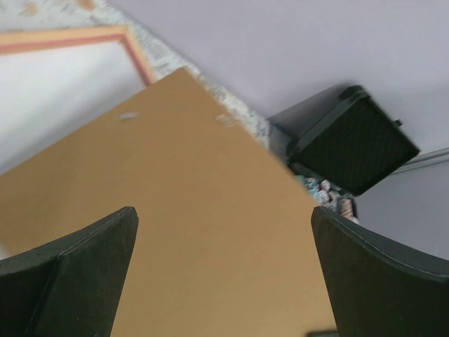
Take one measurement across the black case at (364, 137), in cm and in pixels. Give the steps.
Physical size ~ 20.5 cm
Edges: (323, 178), (387, 115)
Size in the image = sqrt((387 - 323)**2 + (178 - 115)**2) = 90 px
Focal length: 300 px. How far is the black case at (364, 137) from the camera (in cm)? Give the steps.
Distance = focal length * physical size / size in the image = 300 * 20.5 / 90 = 68.3 cm
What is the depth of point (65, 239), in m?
0.096
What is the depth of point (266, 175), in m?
0.390
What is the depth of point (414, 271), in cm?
6.9
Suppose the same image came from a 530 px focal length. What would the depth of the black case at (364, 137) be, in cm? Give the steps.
Distance = focal length * physical size / size in the image = 530 * 20.5 / 90 = 120.7 cm
